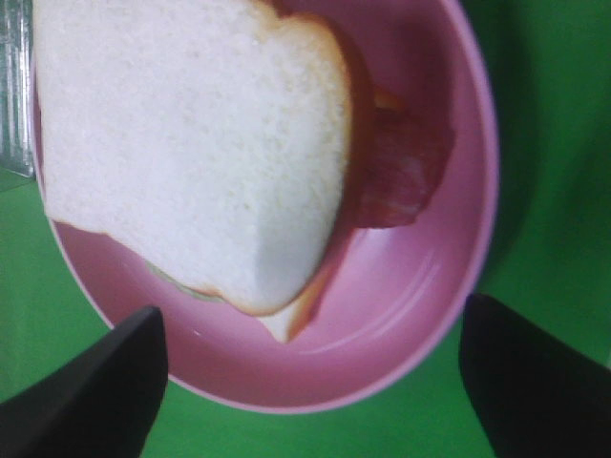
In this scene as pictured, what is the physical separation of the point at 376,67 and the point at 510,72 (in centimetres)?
4.4

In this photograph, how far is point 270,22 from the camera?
13.4cm

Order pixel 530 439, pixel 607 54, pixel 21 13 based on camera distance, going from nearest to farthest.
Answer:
pixel 530 439
pixel 607 54
pixel 21 13

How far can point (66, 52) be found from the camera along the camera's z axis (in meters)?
0.172

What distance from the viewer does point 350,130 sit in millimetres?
133

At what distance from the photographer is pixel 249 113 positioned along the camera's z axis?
0.143 meters

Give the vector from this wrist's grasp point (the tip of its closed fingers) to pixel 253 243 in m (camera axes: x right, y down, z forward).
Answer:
(-0.017, -0.021, 0.035)

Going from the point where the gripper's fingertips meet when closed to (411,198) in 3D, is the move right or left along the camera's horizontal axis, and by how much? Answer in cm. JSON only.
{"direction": "right", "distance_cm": 3.7}

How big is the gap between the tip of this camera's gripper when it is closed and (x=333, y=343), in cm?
9.0

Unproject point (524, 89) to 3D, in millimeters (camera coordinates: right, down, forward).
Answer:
(72, -40, 158)

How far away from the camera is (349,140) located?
13.4cm

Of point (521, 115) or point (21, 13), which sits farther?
point (21, 13)

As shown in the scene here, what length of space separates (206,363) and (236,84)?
14.0cm

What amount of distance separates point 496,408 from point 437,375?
0.335ft

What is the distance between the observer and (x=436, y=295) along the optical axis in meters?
0.164

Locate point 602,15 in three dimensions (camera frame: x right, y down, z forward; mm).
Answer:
(88, -59, 143)

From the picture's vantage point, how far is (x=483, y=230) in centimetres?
14.6

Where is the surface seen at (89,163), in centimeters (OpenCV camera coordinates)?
(-8.2, -1.8, 18.2)

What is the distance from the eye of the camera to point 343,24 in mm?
173

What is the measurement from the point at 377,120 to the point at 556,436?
0.342 feet

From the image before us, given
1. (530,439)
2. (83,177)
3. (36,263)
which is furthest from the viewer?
(36,263)

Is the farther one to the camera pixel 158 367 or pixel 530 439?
pixel 158 367

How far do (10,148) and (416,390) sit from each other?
0.263 metres

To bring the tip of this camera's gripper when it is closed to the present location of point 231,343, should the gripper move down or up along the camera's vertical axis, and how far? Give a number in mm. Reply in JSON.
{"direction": "down", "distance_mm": 31}

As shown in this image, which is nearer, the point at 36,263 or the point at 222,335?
the point at 222,335

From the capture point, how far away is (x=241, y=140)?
147mm
